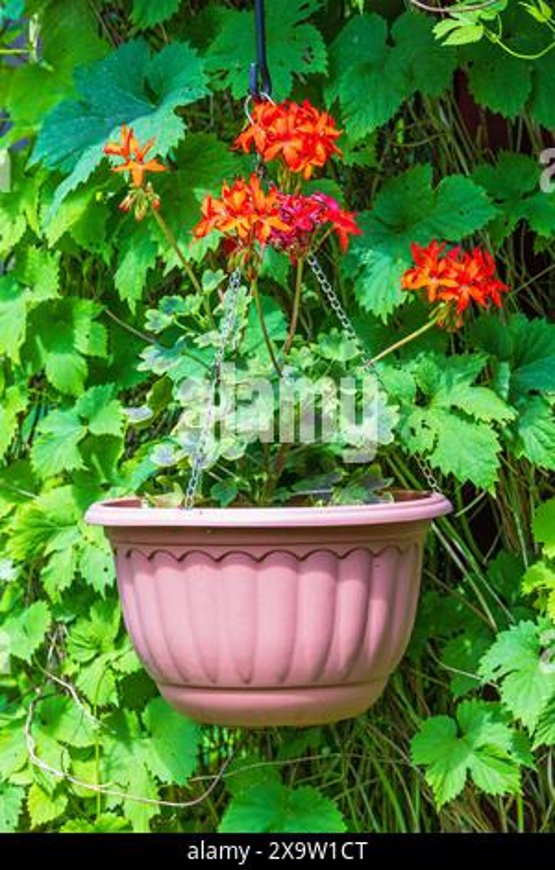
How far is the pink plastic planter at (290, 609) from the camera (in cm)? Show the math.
Opposite edges: (86, 520), (451, 511)
True size ≈ 26.7 cm
Apparent size = √((451 - 86)² + (520 - 511)²) = 365 px
Focal length ≈ 2450 px
Depth = focal length × true size / apparent size = 2450 × 26.7 / 365 = 179.2 cm
